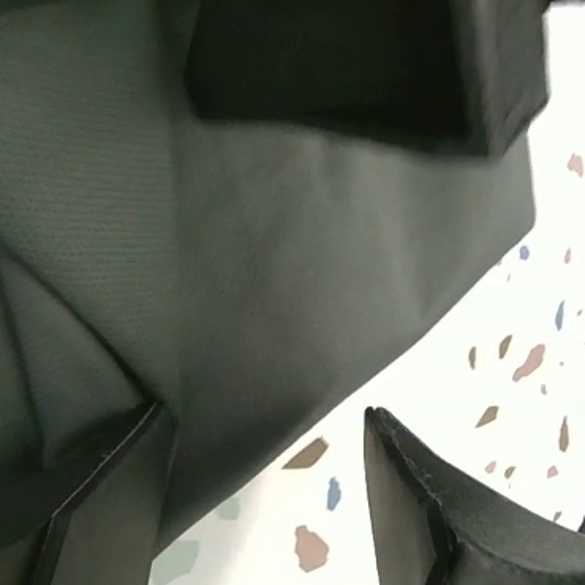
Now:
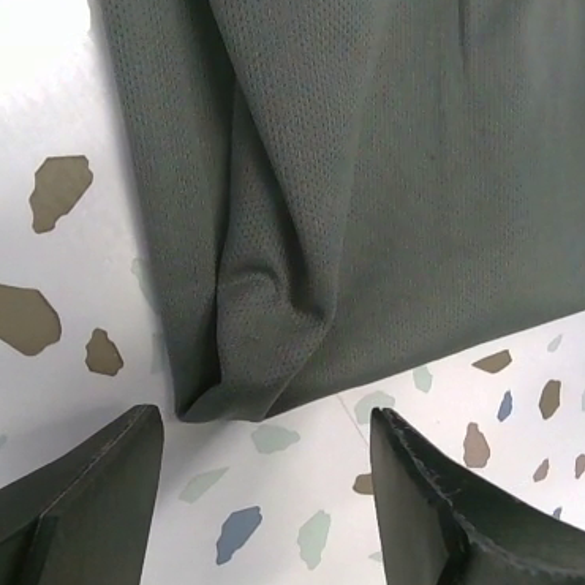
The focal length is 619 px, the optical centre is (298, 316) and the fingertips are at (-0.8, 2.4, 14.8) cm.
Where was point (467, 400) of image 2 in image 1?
[287, 505]
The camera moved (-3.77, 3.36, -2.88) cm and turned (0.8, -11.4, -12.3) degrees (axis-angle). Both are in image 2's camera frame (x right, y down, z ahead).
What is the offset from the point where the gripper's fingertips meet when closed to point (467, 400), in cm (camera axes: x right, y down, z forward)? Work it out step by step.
Same point in image 1: (287, 505)
Lens distortion: small
With the camera's turn undone = (287, 505) rotated by (-0.8, 11.4, 12.3) degrees = (369, 523)
Shift in y = 523 − 400 = 123 px
Pixels from centre = 523 − 316 = 207 px
Depth = (focal length × move down − pixels from centre × move ahead) ÷ shift = (619 × 3.36 − 207 × (-2.88)) ÷ 123 = (2079.84 − (-596.16)) ÷ 123 = 2676 ÷ 123 = 21.8 cm
Right of the camera = (x − centre x) × depth ÷ focal length = (467 − 298) × 21.8 ÷ 619 = 6.0 cm
Down from the camera = (y − centre y) × depth ÷ focal length = (400 − 316) × 21.8 ÷ 619 = 3.0 cm
From the fingertips = (right, down, depth) − fingertips = (6.0, 3.0, 21.8) − (-0.8, 2.4, 14.8) = (6.8, 0.6, 7.0) cm
Is that point where the fingertips would close? no
